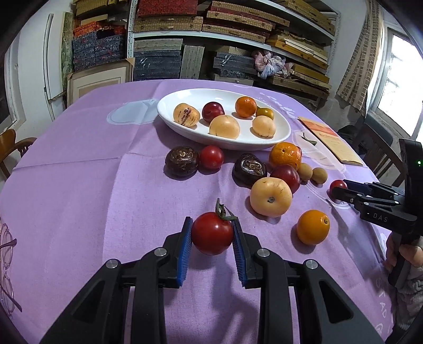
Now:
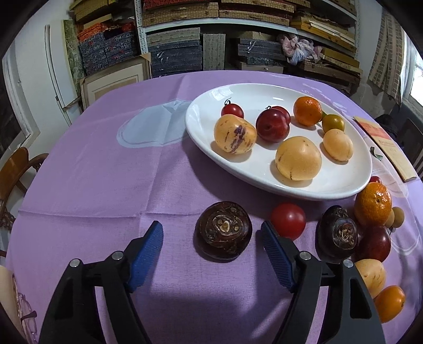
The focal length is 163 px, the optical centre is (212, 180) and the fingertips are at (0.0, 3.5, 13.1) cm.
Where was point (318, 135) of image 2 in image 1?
[253, 122]
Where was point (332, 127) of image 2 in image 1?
[261, 115]
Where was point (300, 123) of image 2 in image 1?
[241, 116]
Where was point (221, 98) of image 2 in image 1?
[183, 97]
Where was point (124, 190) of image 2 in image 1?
[112, 145]
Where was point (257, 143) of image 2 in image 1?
[201, 122]
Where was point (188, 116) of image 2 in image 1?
[159, 105]
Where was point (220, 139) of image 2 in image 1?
[176, 116]
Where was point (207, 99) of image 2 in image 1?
[173, 97]
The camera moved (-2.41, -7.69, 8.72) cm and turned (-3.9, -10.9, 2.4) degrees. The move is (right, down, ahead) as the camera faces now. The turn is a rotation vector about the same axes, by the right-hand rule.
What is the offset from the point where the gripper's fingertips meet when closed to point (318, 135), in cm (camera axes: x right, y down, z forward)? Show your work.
In image 1: (253, 122)
Lens distortion: too large to triangulate
Estimated depth ≈ 20.2 cm
Right of the camera ≈ 16.1 cm
Down from the camera ≈ -6.8 cm
Offset = (right, down, depth) − fingertips = (16.1, -6.8, 20.2) − (0.0, 3.5, 13.1) = (16.1, -10.3, 7.1) cm
Between the fingers? no
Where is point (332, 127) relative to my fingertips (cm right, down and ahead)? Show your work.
In image 1: (261, 115)
Lens distortion: too large to triangulate
Estimated depth ≈ 17.6 cm
Right of the camera ≈ 17.0 cm
Down from the camera ≈ -7.5 cm
Offset = (right, down, depth) − fingertips = (17.0, -7.5, 17.6) − (0.0, 3.5, 13.1) = (17.0, -11.0, 4.5) cm
Between the fingers? no
